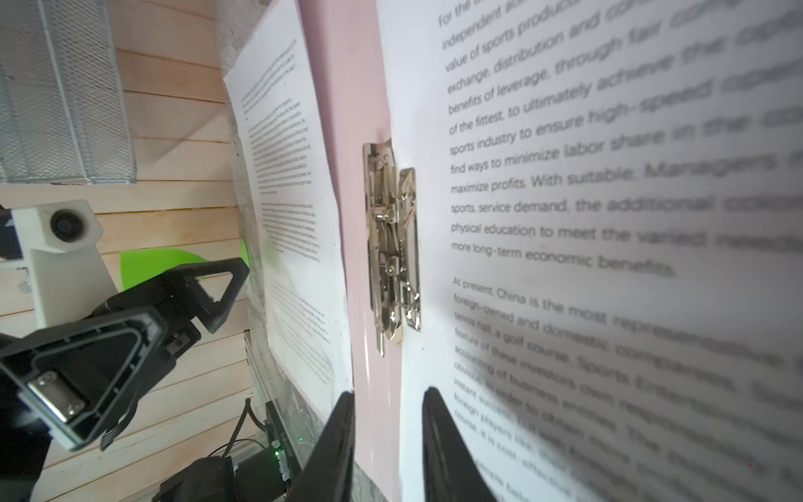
Going by the hand-eye camera, the hand must shift toward the metal clip at 391,213 up.
Going by the hand-eye camera, the hand must shift toward the sheet at 598,129 up.
Relative to the end effector, the sheet at 598,129 falls on the right.
The left/right gap between the gripper fingers and the metal clip at 391,213 measures 6mm right.
The remaining forward travel before the fingers are even with the metal clip at 391,213 is 61mm.
